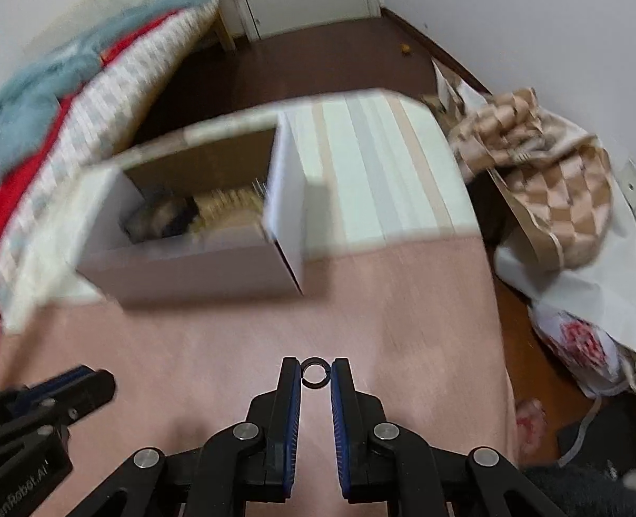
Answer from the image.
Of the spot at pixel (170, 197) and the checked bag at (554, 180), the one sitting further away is the checked bag at (554, 180).
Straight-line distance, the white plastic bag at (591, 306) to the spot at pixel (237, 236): 0.585 m.
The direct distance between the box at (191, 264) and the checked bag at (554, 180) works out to 0.669 m.
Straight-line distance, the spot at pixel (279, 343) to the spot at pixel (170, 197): 0.165 m.
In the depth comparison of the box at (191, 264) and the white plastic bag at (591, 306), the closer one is the box.
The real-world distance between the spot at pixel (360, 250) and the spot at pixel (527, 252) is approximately 0.498 m.
